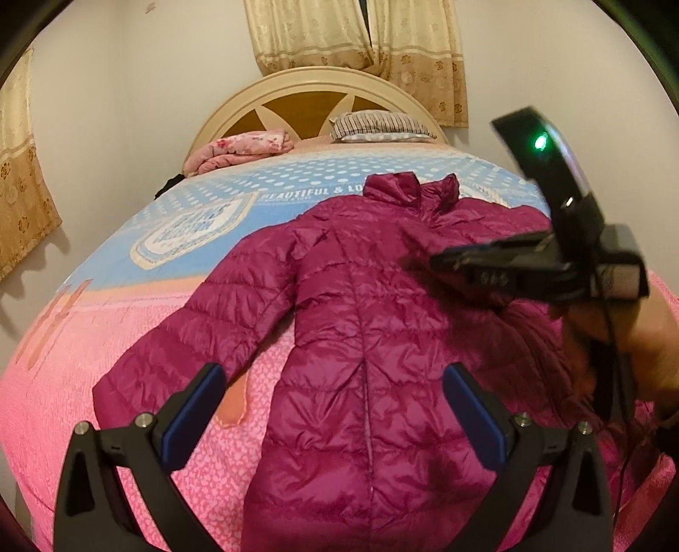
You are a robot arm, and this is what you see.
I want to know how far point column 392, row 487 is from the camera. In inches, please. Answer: Around 4.8 in.
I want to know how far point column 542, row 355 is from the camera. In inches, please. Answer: Around 6.3 in.
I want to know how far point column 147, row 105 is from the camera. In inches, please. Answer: Around 48.9 in.
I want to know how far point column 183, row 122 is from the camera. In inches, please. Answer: Around 54.9 in.
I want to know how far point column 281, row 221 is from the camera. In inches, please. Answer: Around 18.3 in.
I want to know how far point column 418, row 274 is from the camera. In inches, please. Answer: Around 10.6 in.
